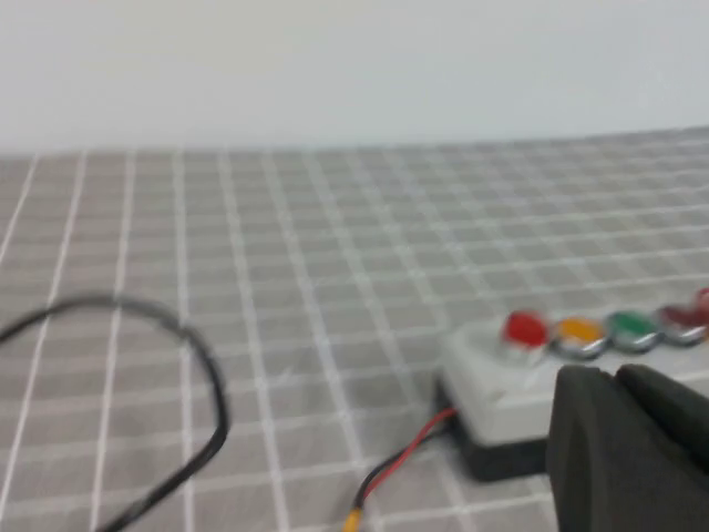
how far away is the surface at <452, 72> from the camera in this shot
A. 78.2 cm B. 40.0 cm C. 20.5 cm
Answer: A.
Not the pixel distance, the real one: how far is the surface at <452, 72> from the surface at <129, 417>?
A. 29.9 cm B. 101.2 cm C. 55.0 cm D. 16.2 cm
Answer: C.
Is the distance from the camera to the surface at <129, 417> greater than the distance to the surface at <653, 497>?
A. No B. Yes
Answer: B.
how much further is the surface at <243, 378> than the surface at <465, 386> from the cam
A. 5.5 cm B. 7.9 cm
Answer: B.
